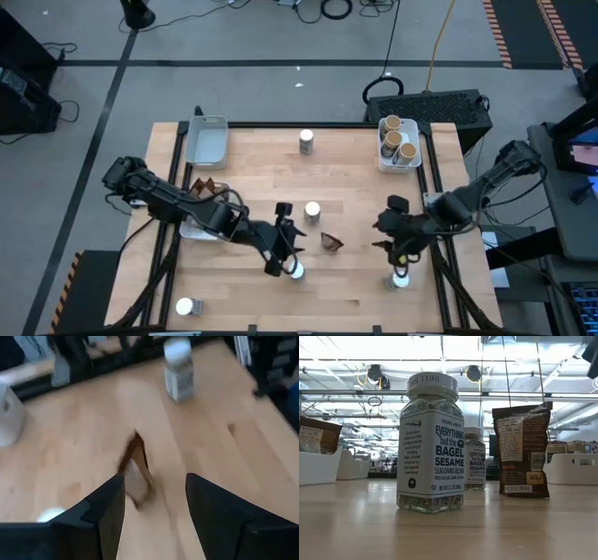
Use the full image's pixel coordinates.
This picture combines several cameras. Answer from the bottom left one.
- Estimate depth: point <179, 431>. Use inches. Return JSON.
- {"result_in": 15.0}
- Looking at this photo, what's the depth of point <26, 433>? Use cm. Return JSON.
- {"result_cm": 45.6}
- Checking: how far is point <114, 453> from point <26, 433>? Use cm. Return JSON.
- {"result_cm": 23.9}
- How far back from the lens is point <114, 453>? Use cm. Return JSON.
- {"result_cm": 38.1}
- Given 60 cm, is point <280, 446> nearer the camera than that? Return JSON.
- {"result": true}
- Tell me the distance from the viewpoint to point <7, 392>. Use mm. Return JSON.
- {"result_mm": 437}
